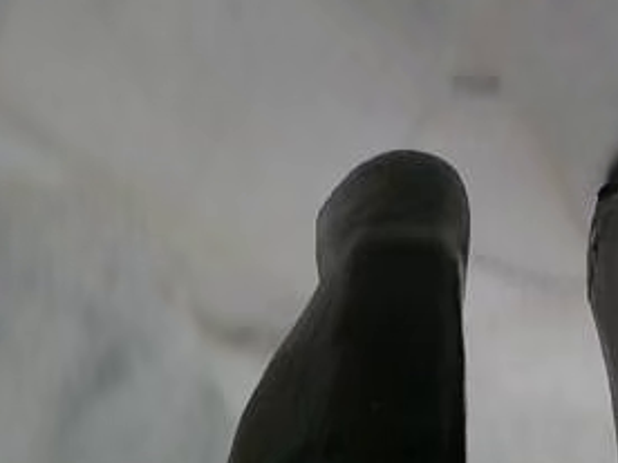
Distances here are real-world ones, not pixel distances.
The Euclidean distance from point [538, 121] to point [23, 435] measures 443mm.
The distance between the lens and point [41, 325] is 706mm.
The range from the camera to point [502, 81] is 580mm.
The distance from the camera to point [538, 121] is 580mm.
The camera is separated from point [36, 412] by 723mm.
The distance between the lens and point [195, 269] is 666mm.
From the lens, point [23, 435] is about 730mm away.
